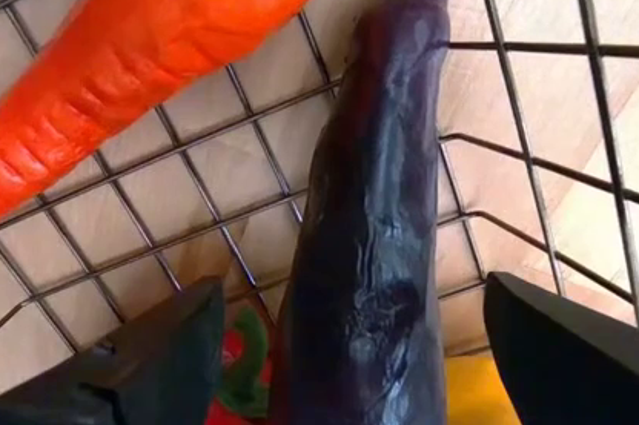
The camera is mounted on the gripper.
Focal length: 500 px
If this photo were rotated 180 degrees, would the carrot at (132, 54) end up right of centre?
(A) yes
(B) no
A
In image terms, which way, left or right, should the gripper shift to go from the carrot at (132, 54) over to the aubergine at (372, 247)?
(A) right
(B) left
A
